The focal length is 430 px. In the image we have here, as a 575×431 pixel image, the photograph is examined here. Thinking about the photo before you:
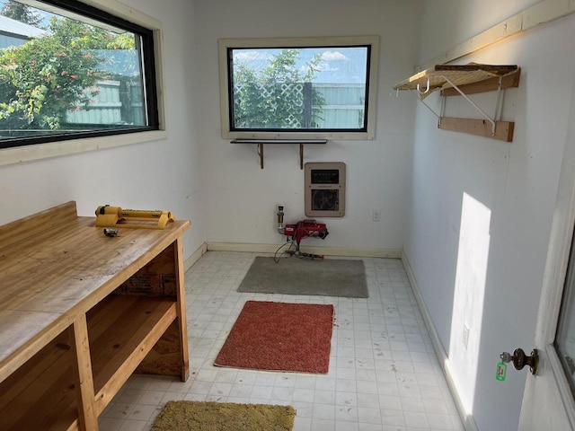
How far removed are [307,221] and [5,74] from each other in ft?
8.97

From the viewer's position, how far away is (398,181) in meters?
4.00

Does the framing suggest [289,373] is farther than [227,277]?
No

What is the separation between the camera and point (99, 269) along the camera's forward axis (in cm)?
145

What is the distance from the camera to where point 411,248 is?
11.9ft

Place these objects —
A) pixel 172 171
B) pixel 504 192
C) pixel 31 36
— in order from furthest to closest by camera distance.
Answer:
pixel 172 171 → pixel 31 36 → pixel 504 192

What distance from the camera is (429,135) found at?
10.1ft

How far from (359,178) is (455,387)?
7.45 ft

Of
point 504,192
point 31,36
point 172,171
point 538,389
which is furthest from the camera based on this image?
point 172,171

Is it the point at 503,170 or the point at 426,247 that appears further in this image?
the point at 426,247

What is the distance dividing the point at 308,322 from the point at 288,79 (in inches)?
88.8

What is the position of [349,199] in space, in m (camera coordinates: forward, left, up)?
(4.10, -0.59, 0.15)

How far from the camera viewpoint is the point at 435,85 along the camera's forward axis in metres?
2.47

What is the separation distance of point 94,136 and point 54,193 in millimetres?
513

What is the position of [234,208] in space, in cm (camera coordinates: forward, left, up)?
(426, 53, 7)

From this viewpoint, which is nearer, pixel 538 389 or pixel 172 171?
pixel 538 389

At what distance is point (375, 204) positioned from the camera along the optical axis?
408 cm

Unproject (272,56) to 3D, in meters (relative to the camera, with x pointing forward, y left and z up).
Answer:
(3.92, 0.14, 1.46)

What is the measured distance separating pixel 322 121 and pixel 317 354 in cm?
226

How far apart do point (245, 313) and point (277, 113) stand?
196 centimetres

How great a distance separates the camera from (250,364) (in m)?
2.40

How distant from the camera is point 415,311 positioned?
3.05m

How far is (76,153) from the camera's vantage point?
222 centimetres
